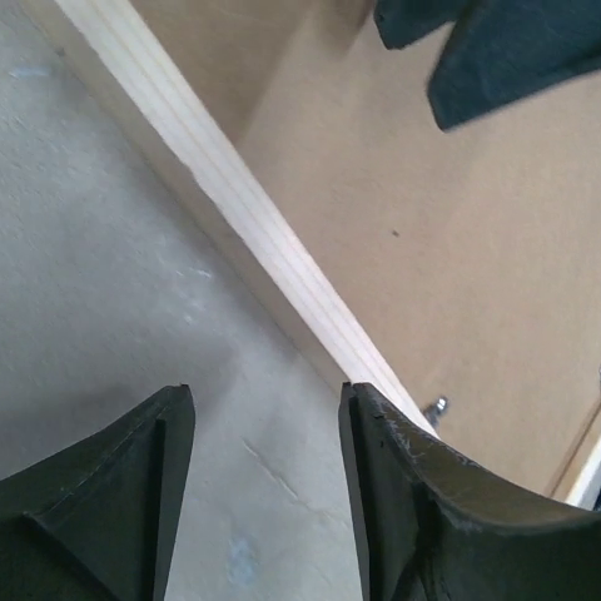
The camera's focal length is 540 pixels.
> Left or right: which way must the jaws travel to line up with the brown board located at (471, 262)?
Right.
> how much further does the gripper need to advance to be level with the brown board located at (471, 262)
Around 0.086 metres.
